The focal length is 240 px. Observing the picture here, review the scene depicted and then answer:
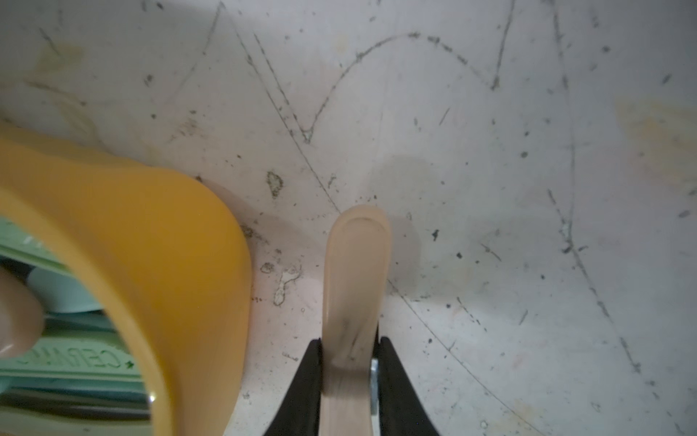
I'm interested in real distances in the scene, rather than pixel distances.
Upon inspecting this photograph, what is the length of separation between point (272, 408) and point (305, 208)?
120 mm

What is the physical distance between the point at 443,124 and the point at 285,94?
0.207ft

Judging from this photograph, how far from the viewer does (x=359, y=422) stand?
0.094 m

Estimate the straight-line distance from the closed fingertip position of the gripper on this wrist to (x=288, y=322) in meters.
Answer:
0.044

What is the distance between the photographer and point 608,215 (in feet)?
0.305

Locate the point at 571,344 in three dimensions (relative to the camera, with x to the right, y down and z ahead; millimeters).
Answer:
(101, 54, 108)

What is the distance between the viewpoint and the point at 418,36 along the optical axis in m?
0.087

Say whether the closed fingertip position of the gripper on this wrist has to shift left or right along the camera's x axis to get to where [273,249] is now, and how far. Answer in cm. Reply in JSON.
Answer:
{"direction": "left", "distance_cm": 3.5}

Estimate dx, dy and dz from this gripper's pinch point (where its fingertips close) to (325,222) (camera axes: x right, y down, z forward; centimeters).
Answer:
(-1.0, -4.7, 1.5)

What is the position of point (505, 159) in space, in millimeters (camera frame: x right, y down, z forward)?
(61, -19, 93)

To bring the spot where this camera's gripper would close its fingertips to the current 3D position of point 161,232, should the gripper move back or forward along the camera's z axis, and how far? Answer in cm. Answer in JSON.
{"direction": "back", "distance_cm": 2.9}

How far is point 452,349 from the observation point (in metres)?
0.117

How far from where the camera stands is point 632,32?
78mm

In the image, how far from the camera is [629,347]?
0.345 ft

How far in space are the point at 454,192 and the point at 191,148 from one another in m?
0.115

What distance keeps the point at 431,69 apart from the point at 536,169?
0.053 meters

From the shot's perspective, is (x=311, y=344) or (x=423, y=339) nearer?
(x=311, y=344)

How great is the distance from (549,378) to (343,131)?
14.1 cm

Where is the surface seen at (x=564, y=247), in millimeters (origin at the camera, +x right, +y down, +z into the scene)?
(88, 13, 98)

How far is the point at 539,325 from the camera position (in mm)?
108

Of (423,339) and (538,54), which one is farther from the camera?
(423,339)

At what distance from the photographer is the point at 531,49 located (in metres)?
0.083

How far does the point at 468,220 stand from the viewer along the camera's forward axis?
0.100 m

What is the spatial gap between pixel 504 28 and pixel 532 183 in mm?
52

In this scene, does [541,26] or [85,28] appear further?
[85,28]
